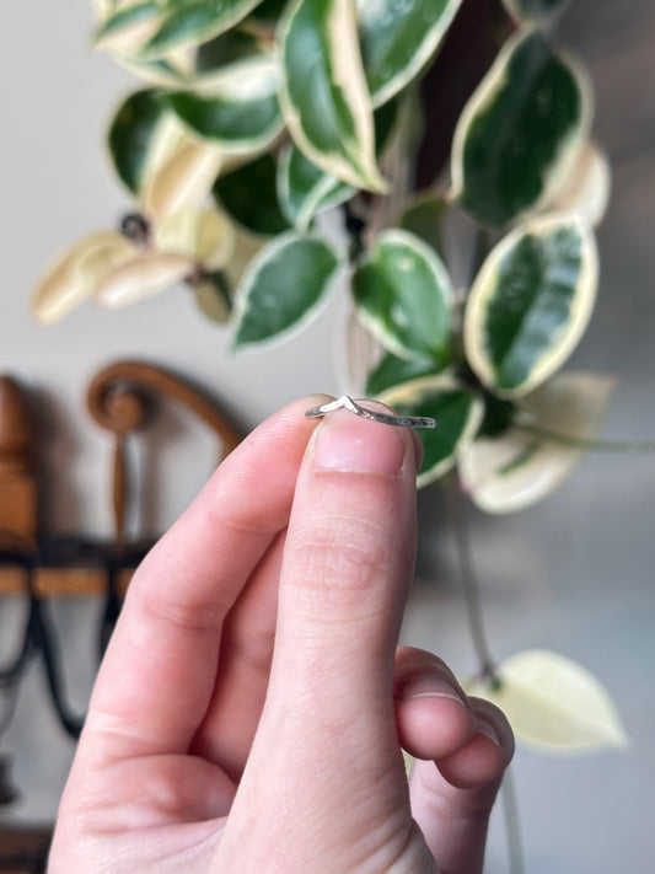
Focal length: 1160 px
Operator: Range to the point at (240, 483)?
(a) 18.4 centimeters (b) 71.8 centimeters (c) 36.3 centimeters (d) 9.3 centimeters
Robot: a
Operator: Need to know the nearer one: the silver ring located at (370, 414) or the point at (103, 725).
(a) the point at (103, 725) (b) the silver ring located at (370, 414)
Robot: b
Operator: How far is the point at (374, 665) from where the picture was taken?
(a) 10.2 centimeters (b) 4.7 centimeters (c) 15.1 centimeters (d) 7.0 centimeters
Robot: c
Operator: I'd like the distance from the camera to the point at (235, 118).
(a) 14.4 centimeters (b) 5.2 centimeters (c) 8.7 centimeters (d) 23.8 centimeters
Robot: d
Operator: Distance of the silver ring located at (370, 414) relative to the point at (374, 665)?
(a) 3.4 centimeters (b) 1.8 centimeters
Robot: a
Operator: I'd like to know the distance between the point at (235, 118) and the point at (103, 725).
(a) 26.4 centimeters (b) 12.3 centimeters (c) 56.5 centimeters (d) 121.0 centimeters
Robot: b
